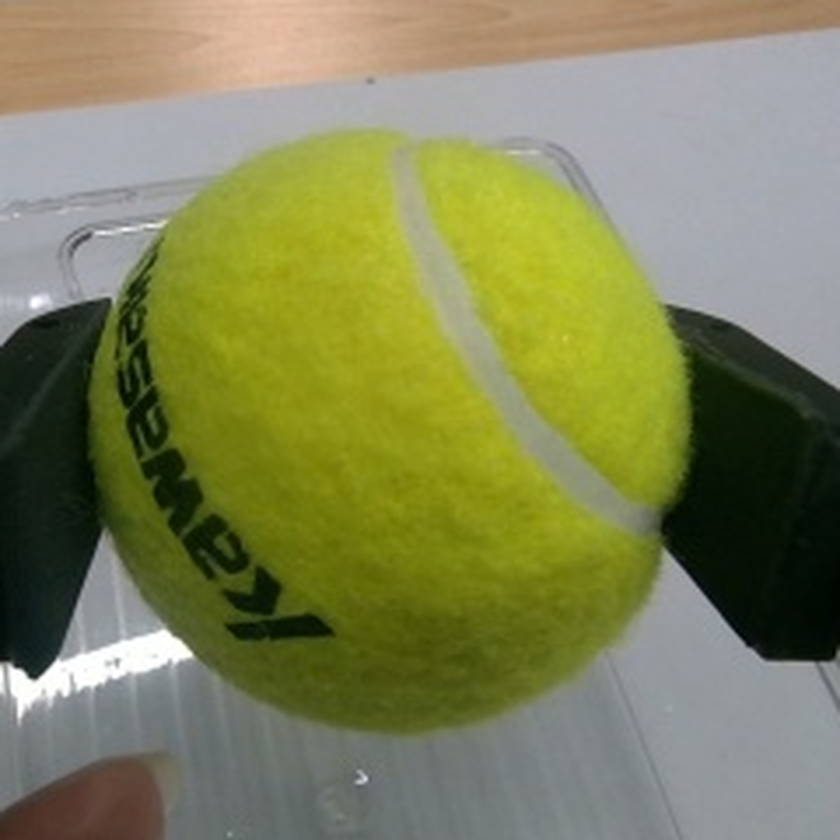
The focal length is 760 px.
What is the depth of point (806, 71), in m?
0.327
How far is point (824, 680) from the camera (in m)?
0.204
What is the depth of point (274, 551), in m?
0.075
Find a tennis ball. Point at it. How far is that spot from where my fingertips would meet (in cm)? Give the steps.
Where the fingertips would meet: pixel (355, 387), depth ≈ 10.8 cm
Tennis ball: pixel (390, 379), depth ≈ 7.0 cm
Forward = object depth − fingertip depth = 7.0 − 10.8 = -3.8 cm
Right of the fingertips ≈ 0.2 cm
Down from the fingertips ≈ 0.1 cm
Total distance = √(forward² + right² + down²) = √((-3.8)² + 0.2² + 0.1²) = 3.8 cm
